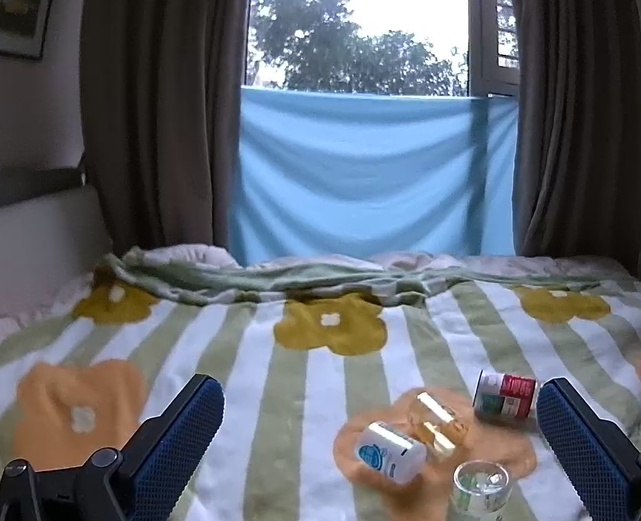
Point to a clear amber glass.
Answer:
(438,423)

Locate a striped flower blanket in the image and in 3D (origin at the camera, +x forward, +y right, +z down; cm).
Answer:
(285, 405), at (58.8, -6.3, 23.5)

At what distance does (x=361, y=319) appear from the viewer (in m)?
0.810

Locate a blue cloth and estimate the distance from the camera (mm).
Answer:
[376,173], 1251 mm

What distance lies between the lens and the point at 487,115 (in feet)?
3.987

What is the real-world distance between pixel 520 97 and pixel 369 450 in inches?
47.24

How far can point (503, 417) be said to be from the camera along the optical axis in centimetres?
48.7

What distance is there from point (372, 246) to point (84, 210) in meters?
0.971

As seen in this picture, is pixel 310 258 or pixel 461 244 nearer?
pixel 310 258

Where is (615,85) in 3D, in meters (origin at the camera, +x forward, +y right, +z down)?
(0.940, 1.018, -0.668)

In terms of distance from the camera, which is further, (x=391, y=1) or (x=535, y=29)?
(x=391, y=1)

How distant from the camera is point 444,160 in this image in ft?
4.116

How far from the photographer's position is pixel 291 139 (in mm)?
1197

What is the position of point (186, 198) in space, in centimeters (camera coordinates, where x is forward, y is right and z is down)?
(102.6, -38.7, -18.0)

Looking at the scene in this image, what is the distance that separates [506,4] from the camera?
102.4 centimetres

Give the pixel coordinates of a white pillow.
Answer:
[23, 249]

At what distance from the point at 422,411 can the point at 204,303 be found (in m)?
0.574

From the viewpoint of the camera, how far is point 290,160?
1213 millimetres

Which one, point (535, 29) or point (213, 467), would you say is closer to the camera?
point (213, 467)

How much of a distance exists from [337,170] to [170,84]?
61.2 centimetres

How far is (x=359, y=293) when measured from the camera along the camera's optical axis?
0.879 meters
